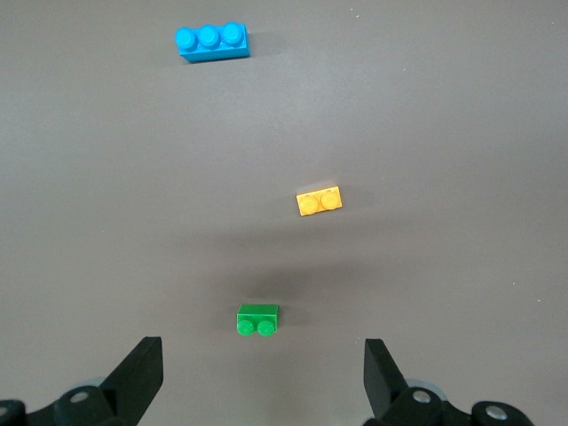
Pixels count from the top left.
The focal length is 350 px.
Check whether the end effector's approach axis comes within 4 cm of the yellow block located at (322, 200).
nope

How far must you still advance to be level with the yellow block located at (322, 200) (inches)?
Around 13.1 in forward.

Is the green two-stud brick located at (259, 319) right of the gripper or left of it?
Left, judging by the image.

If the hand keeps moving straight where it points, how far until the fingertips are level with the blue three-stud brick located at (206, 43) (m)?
Around 0.316 m to go.

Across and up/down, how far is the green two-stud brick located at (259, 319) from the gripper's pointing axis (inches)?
To line the gripper up with the green two-stud brick located at (259, 319) in its own frame, it should move 1.3 in to the left and 5.1 in down.

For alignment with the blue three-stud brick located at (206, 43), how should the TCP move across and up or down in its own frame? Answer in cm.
You'd move 9.7 cm to the left and 26.6 cm up.

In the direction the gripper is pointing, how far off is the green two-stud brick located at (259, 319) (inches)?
Roughly 14.2 in.

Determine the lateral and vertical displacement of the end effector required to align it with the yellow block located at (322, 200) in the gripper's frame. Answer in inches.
To line the gripper up with the yellow block located at (322, 200) in its own frame, it should move 2.4 in to the right and 2.2 in up.

